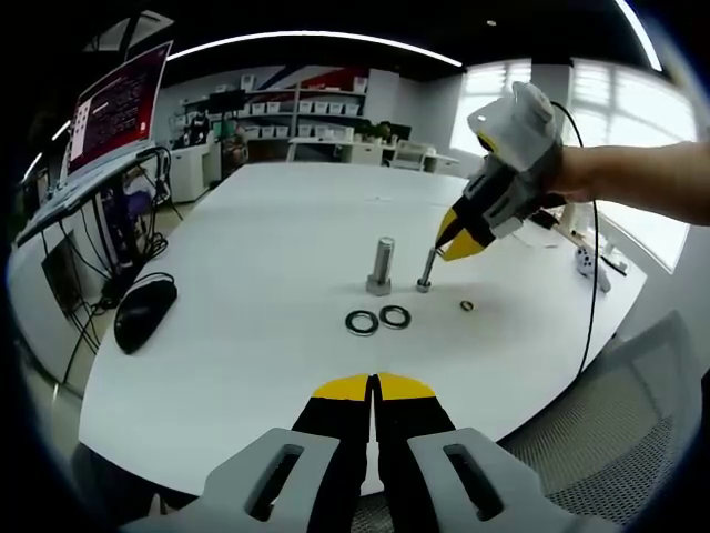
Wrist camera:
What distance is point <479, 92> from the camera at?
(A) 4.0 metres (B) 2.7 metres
(B) 2.7 metres
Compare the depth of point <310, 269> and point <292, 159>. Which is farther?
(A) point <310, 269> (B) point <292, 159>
(B) point <292, 159>
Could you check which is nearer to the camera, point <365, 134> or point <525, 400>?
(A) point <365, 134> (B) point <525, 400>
(B) point <525, 400>
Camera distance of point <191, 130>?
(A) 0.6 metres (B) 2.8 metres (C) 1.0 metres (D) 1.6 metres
(B) 2.8 metres
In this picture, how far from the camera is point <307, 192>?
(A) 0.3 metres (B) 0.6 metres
(B) 0.6 metres
